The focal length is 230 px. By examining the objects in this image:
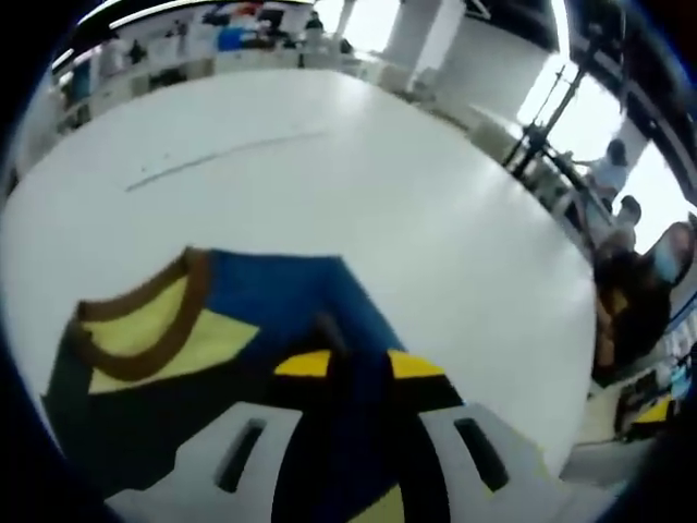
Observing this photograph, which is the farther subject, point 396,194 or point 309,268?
point 396,194

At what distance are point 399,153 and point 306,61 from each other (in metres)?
2.198

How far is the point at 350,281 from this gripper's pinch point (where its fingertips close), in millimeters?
57

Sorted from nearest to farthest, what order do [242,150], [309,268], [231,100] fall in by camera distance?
[309,268], [242,150], [231,100]

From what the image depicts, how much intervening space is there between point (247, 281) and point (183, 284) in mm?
51

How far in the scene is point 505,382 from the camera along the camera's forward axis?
6.09 inches

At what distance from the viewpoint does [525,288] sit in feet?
0.776

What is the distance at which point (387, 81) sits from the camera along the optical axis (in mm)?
2885

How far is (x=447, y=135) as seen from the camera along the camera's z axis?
0.502m

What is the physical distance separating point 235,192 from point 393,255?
16.7 centimetres

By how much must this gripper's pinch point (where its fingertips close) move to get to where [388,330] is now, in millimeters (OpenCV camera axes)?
(24, 2, 32)

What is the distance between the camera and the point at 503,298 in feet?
0.705

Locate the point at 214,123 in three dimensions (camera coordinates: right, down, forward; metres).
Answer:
(-0.235, -0.215, 0.281)

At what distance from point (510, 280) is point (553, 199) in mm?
1947

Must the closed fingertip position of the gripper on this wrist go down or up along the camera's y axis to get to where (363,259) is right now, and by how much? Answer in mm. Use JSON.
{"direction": "up", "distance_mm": 47}

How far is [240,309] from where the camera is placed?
0.449 feet

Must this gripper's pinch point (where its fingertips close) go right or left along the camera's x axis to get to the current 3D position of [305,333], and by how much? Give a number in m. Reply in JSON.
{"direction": "left", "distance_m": 0.031}

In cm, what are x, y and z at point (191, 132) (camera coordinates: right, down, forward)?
(-25.9, -19.1, 25.4)

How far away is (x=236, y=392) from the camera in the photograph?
105mm

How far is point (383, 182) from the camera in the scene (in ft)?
0.906

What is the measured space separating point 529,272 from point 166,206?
44.7 centimetres

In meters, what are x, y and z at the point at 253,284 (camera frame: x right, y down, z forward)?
(-0.073, 0.021, 0.150)

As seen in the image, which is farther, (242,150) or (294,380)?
(242,150)

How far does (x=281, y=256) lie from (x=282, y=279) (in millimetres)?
20

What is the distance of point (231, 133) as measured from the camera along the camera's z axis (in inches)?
10.60

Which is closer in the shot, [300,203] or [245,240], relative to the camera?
[245,240]

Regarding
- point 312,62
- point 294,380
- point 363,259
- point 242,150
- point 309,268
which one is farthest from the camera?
point 312,62
